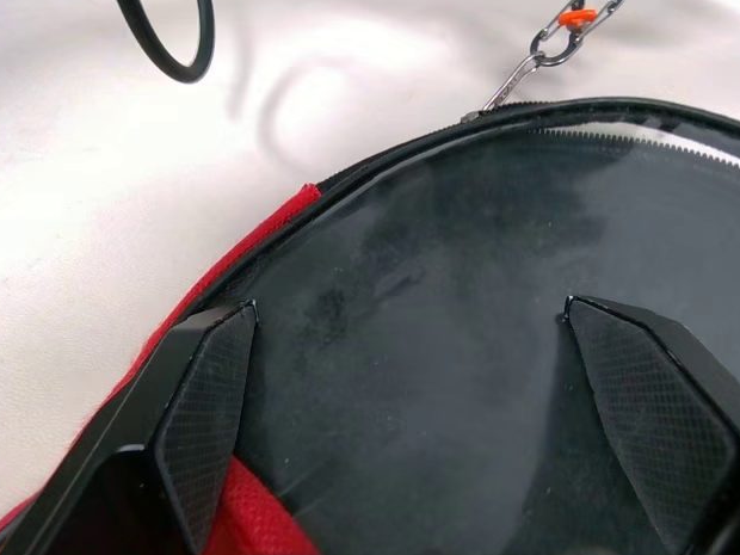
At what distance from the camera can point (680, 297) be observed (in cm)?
10.8

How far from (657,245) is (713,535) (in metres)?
0.071

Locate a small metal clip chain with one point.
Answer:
[538,50]

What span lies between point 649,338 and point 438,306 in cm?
4.2

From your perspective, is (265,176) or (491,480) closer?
(491,480)

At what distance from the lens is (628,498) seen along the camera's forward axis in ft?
0.286

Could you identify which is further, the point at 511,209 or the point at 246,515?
the point at 511,209

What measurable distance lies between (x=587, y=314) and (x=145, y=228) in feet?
0.343

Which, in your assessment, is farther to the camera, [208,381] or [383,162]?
[383,162]

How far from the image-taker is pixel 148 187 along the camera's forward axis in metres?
0.125

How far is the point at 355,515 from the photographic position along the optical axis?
0.275ft

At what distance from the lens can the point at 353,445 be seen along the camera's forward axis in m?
0.089

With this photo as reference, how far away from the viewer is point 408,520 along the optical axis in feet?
0.276

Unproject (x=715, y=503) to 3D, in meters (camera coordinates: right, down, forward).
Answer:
(0.044, 0.029, 0.061)

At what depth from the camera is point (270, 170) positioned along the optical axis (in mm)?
132

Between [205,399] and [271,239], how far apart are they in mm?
41

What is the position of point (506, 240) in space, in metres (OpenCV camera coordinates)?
(0.033, -0.009, 0.113)

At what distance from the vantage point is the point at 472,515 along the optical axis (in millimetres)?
85
